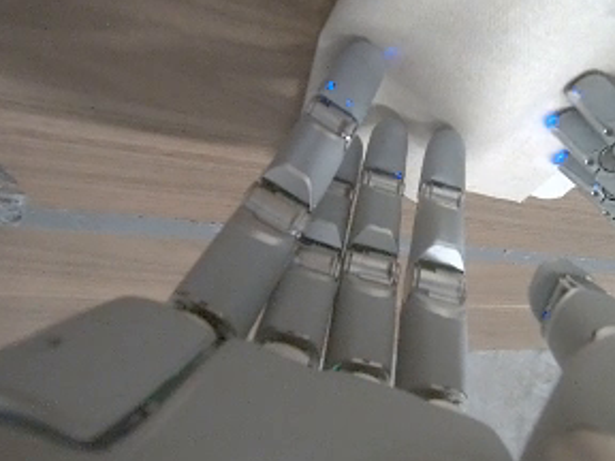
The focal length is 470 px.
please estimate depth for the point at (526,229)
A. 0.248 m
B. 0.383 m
A
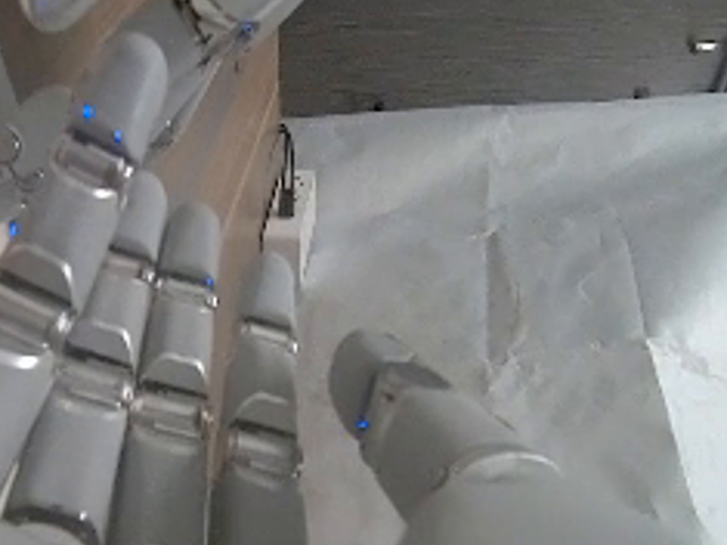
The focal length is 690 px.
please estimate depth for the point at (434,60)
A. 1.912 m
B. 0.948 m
A
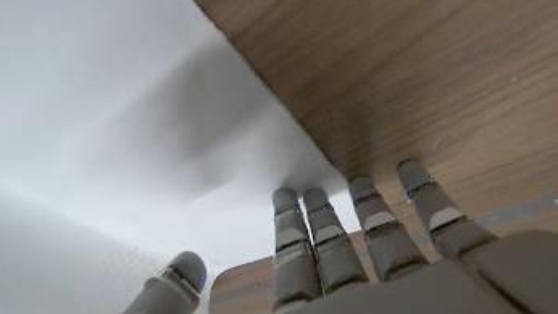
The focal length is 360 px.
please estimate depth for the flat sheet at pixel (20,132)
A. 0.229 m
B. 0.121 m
B
